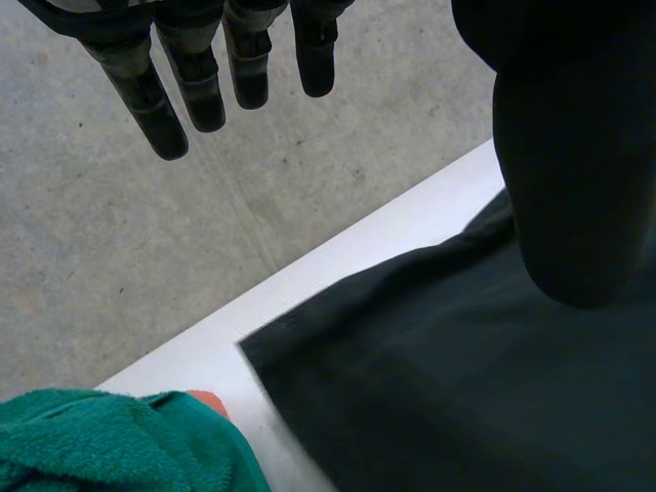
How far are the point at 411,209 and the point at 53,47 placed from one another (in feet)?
1.75

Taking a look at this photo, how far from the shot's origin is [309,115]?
2.182 feet

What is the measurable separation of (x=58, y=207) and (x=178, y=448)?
426 millimetres

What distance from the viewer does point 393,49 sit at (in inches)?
28.43

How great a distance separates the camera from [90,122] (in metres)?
0.53

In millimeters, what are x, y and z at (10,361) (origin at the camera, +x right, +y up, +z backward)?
(-414, -146, -519)

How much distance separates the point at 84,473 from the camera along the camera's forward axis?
20.0 cm

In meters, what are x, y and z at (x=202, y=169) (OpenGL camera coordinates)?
(-0.189, 0.119, -0.600)

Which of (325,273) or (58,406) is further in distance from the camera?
(325,273)

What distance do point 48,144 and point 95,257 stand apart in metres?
0.16

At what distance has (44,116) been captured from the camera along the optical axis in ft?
1.68

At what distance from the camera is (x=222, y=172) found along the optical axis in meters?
0.61

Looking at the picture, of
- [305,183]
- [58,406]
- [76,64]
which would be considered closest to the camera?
[58,406]

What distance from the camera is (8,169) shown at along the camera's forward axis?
50.0 centimetres

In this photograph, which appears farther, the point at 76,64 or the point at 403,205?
the point at 403,205

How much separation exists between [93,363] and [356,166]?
0.51 metres

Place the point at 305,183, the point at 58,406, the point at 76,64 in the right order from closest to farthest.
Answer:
the point at 58,406
the point at 76,64
the point at 305,183

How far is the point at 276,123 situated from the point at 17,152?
34.7 centimetres

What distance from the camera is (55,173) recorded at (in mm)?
522

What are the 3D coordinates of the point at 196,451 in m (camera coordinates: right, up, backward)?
(-0.085, -0.129, -0.255)

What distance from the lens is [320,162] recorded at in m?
0.68

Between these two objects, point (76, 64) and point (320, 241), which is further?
point (320, 241)

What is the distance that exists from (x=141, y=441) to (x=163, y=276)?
0.40 meters
